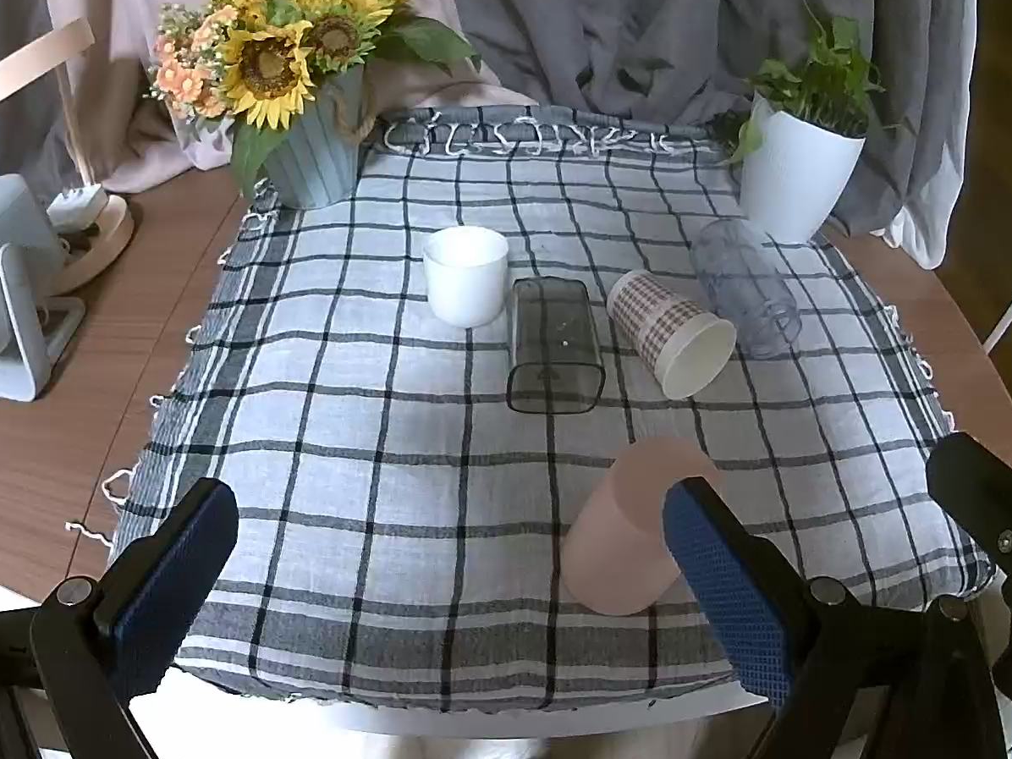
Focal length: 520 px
Getting the checked paper cup seen at (674, 334) to the sunflower vase seen at (312, 170) means moving it which way on screen, right or left?
Answer:
left
With the camera as the reference point, is the pink cup seen at (618, 567) farther or closer than the sunflower vase seen at (312, 170)?
Answer:
closer
In the camera image, is the checked paper cup seen at (674, 334) up or down from the sunflower vase seen at (312, 170)?
Answer:
down
Which vertical direction in the frame gets the checked paper cup seen at (674, 334) over to the pink cup seen at (618, 567)?
Answer:
down
